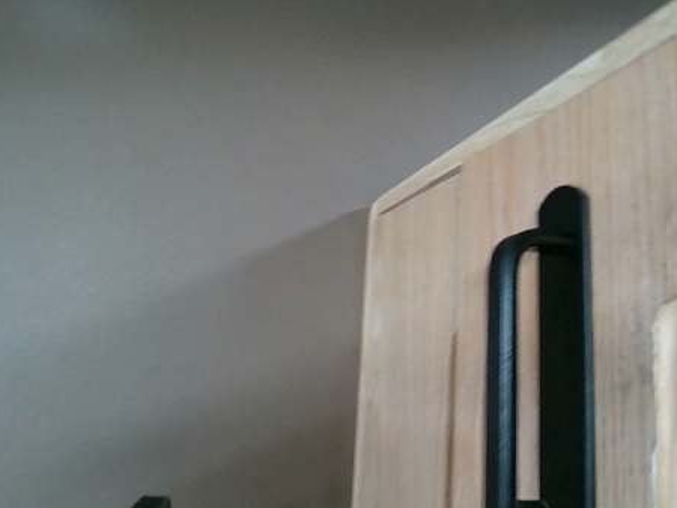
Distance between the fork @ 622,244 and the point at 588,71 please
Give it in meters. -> I don't see any fork in this image.
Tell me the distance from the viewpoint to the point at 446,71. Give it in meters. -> That's 0.513 m.
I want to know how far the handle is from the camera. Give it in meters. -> It's roughly 0.197 m from the lens.
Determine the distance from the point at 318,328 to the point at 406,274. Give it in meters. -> Around 0.097 m.
